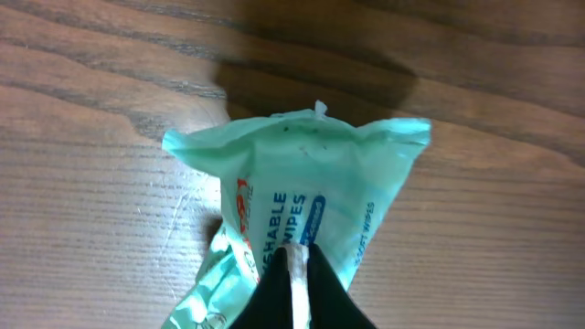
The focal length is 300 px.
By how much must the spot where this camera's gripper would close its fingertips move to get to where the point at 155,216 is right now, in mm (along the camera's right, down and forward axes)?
(-57, -12, 32)

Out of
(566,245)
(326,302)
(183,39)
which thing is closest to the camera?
(326,302)

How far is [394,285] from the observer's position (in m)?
0.146

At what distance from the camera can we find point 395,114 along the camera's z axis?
0.114 meters

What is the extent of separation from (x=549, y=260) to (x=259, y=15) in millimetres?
175

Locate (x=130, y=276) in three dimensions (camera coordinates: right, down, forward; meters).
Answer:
(-0.075, 0.053, 0.138)

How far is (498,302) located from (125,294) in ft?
0.619

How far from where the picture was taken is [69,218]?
12.5 cm

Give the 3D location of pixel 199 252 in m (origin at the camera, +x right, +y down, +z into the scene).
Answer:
(-0.041, 0.041, 0.134)

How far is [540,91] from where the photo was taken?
0.372 ft

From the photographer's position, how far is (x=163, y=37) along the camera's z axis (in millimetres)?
101

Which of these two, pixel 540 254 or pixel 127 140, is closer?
pixel 127 140

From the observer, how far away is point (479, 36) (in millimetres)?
105

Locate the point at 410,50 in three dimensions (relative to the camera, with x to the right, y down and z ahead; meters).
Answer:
(0.043, -0.040, 0.106)

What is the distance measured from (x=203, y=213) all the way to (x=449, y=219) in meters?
0.109

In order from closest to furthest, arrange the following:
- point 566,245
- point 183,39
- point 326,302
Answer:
point 326,302 → point 183,39 → point 566,245

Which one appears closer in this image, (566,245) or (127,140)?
(127,140)

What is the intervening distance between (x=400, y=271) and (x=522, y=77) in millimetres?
97

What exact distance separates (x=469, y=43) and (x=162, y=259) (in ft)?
0.503

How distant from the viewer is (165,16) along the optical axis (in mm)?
99

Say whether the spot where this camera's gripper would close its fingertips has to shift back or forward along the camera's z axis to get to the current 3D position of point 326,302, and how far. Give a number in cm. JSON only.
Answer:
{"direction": "back", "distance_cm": 3.4}

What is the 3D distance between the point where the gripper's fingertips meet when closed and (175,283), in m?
0.074

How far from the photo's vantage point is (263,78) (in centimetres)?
10.7

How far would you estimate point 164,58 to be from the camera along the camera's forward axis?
104mm

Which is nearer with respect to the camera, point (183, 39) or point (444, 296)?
point (183, 39)

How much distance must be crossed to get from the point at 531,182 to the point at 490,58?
60 mm

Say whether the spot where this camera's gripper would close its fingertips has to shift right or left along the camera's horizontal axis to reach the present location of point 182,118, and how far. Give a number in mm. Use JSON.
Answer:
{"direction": "left", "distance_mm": 40}
